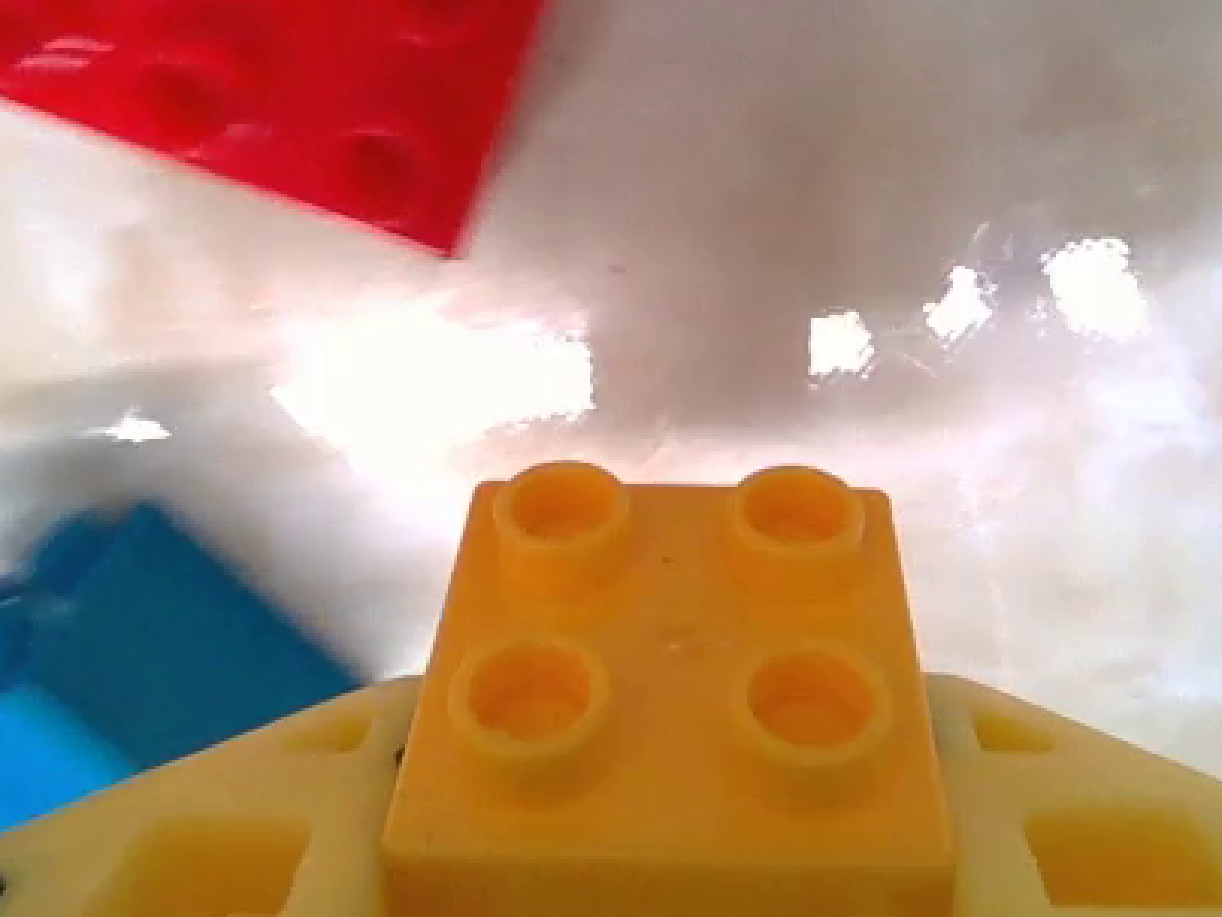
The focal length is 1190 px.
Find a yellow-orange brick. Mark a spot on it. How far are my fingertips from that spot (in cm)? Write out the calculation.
Where the fingertips would meet: at (671, 744), depth ≈ 9.3 cm
Yellow-orange brick: at (673, 797), depth ≈ 6.7 cm
Forward = object depth - fingertip depth = 6.7 - 9.3 = -2.6 cm
Right of the fingertips ≈ 0.0 cm
Down from the fingertips ≈ -0.7 cm
Total distance = sqrt(forward^2 + right^2 + down^2) = sqrt((-2.6)^2 + 0.0^2 + (-0.7)^2) = 2.7 cm
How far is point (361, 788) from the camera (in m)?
0.072
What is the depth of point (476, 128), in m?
0.097
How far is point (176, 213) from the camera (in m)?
0.123
